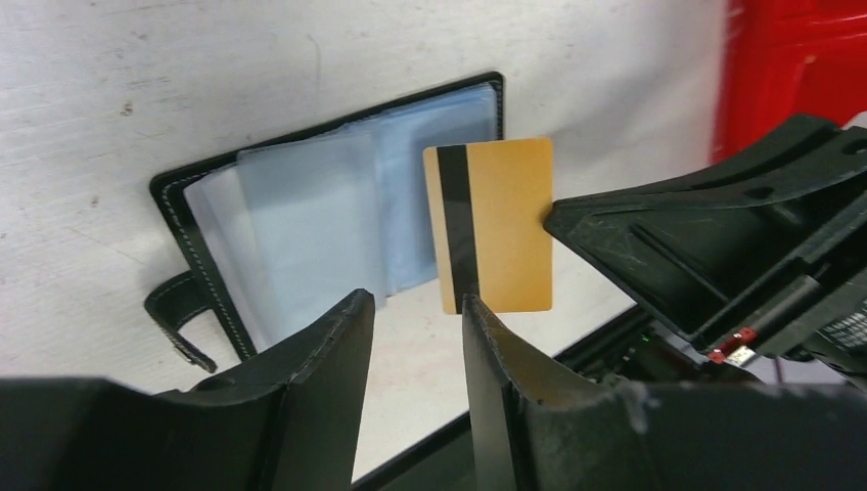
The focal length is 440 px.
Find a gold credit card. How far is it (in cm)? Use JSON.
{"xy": [489, 178], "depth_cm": 18.9}
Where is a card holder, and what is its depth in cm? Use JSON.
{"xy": [193, 292], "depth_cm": 17.9}
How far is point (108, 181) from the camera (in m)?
0.147
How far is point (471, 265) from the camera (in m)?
0.203
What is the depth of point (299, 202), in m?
0.185
